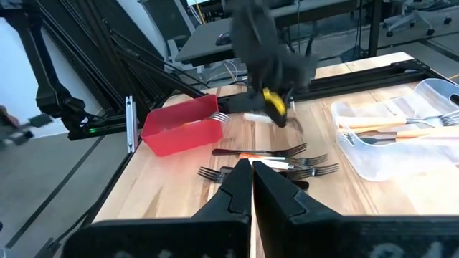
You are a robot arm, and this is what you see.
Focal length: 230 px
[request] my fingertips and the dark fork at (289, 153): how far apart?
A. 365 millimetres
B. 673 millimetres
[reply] A
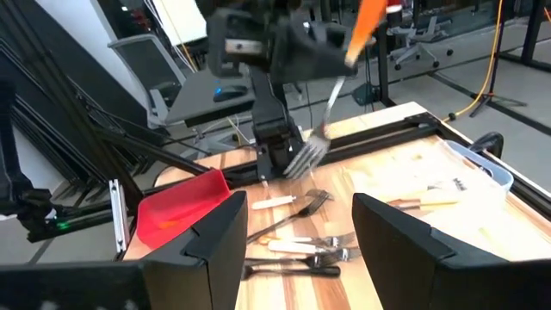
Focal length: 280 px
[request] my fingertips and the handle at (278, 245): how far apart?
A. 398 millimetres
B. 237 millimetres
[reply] A
